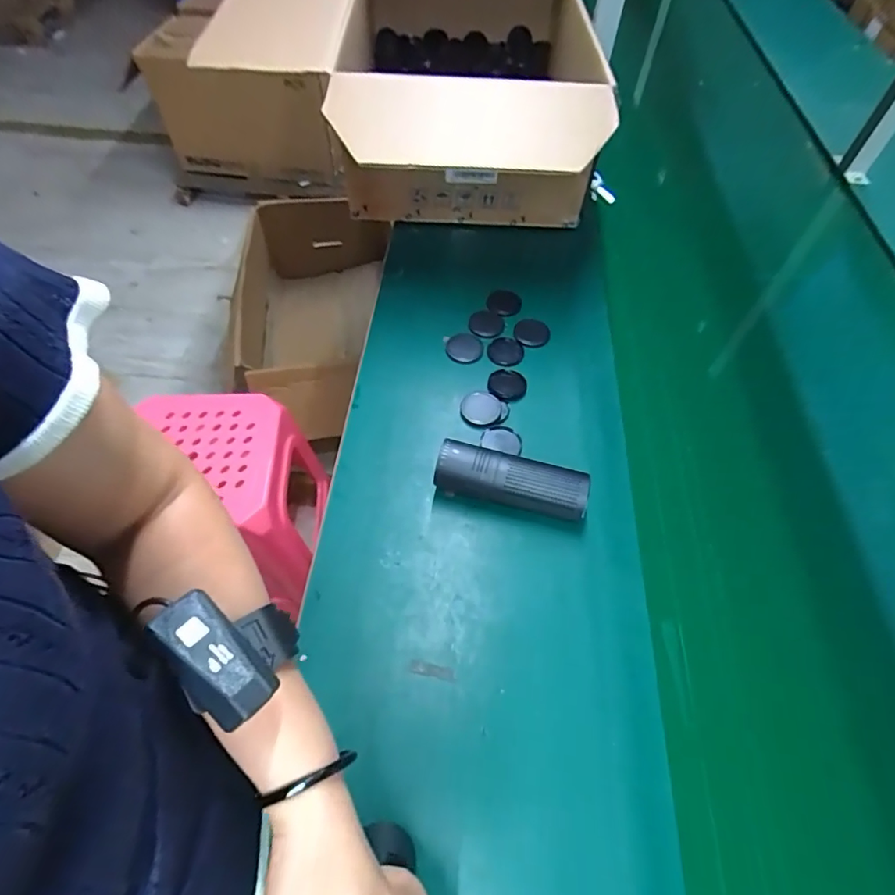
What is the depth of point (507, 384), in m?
0.669
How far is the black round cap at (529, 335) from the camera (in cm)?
72.6
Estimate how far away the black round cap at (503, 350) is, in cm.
70.1
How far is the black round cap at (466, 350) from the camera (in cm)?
70.5
